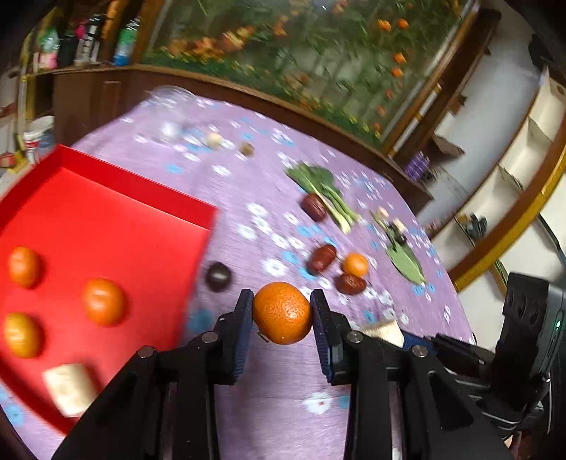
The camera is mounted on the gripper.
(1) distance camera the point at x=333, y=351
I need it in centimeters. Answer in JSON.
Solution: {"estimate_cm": 7.2}
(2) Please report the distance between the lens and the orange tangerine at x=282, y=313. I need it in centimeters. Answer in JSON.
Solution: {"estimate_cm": 10.2}
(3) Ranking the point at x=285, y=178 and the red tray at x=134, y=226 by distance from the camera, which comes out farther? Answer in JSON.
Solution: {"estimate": "point at x=285, y=178"}
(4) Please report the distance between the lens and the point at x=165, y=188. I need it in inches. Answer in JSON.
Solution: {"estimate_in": 7.6}
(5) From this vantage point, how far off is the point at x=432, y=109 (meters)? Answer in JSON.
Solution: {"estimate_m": 1.181}
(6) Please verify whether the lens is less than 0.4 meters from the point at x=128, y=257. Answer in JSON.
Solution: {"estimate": true}
